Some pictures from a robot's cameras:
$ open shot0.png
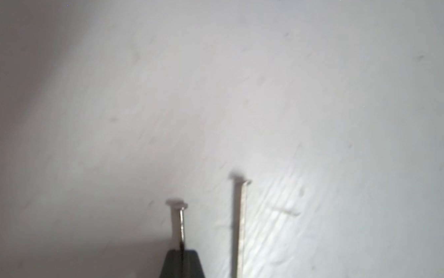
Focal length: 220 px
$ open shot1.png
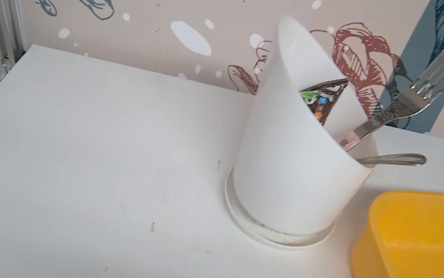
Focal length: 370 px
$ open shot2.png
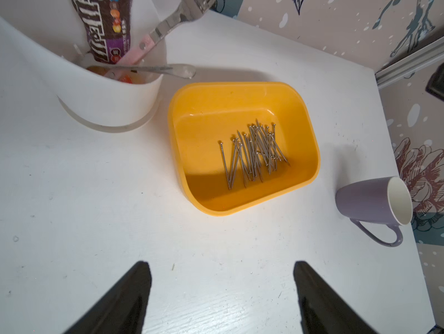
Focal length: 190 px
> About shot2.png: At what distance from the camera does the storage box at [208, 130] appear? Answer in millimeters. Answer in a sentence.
The camera is 310 mm from the storage box at [208, 130].
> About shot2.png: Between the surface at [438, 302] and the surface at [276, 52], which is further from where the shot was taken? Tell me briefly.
Probably the surface at [438, 302].
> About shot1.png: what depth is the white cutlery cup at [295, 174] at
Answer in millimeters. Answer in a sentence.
I'd estimate 292 mm.
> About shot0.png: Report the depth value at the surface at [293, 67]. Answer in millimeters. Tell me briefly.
109 mm from the camera.
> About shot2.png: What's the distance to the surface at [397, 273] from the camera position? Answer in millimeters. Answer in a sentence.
The depth is 466 mm.
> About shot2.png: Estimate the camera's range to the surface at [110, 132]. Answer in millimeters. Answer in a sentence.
I'd estimate 250 mm.
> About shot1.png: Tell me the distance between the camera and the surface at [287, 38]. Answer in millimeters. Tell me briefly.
Looks like 323 mm.
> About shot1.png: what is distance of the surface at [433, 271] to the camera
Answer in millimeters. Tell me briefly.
Roughly 380 mm.
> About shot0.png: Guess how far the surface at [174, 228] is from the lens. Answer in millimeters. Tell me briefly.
Estimated at 92 mm.
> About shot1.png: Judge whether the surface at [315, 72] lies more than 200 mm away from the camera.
Yes
